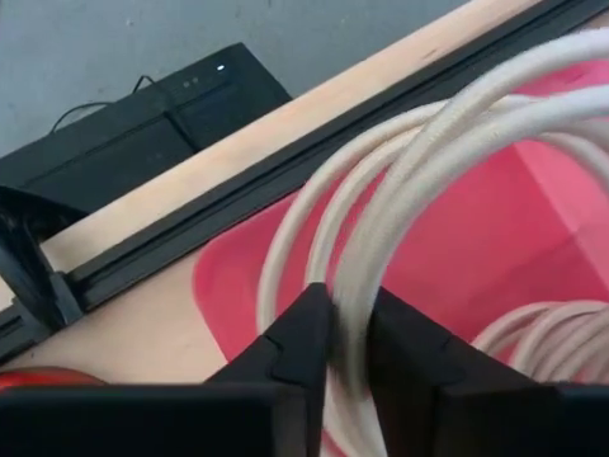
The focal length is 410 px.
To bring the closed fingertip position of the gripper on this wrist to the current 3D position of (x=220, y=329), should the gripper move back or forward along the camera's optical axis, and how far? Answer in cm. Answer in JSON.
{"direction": "forward", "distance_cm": 9.3}

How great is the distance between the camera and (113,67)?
1146 millimetres

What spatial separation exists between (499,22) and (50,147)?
0.716 meters

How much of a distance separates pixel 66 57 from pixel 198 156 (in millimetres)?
1206

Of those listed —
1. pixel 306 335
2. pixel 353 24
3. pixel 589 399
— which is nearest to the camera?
pixel 589 399

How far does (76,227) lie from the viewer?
211 millimetres

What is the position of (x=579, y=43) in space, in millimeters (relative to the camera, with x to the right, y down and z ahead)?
(60, -40, 88)

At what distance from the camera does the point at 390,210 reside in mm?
89

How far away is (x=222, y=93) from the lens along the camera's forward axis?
0.683 metres

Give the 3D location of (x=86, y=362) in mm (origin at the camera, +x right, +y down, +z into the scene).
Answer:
(-111, 69, 209)

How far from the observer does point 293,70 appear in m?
1.127

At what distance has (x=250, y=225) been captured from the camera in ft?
0.678

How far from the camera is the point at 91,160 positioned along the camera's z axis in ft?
2.190

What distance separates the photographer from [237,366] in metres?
0.063

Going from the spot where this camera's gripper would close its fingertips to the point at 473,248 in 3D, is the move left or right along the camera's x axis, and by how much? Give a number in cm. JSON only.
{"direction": "right", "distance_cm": 7.8}

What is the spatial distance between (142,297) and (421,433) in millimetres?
180

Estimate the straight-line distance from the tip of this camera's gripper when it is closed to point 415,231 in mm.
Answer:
119

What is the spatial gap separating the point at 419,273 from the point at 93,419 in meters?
0.196

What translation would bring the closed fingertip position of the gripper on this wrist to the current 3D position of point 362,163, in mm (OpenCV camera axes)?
(6, -39, 12)

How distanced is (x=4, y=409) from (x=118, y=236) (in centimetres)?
18.8

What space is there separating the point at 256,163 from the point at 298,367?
15.8cm

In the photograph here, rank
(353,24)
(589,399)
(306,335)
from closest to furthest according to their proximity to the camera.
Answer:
(589,399), (306,335), (353,24)

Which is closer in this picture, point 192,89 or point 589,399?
point 589,399

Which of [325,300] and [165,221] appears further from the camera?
[165,221]

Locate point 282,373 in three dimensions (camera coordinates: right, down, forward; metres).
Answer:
(-0.003, 0.021, 0.060)

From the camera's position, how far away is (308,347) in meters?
0.069

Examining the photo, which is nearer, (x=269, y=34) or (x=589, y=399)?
(x=589, y=399)
